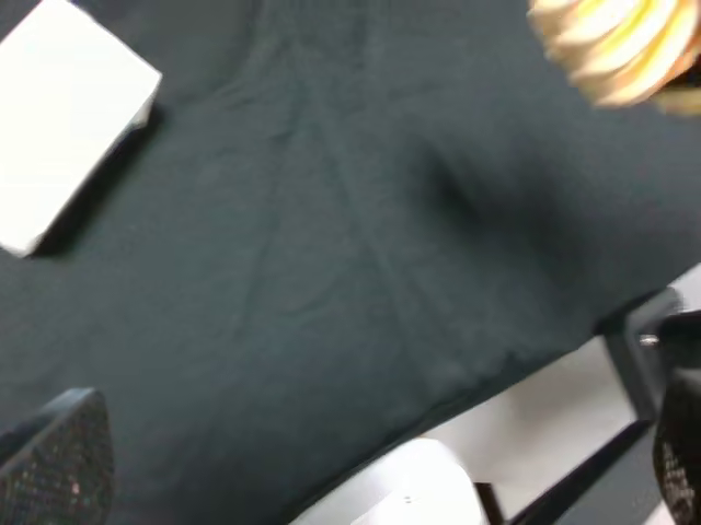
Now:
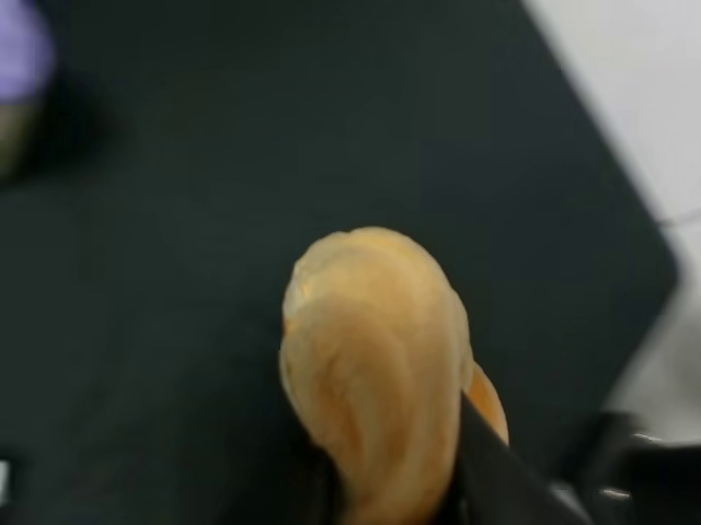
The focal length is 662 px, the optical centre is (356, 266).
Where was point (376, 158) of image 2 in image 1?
out of view
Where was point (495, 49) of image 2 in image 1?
out of view
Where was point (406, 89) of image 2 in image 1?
out of view
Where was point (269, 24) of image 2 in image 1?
out of view
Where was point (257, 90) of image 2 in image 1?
out of view
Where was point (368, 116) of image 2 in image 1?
out of view
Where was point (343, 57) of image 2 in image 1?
out of view
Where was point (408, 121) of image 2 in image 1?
out of view
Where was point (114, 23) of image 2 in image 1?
out of view
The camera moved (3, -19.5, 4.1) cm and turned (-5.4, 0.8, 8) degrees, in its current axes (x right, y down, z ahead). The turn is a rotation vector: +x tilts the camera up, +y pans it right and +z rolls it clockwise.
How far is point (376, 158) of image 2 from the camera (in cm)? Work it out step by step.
Match in image 1: out of view, so can't triangulate
Estimated depth ≈ 44.9 cm
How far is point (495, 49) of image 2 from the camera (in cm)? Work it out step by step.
Match in image 1: out of view, so can't triangulate
Estimated depth ≈ 56.3 cm
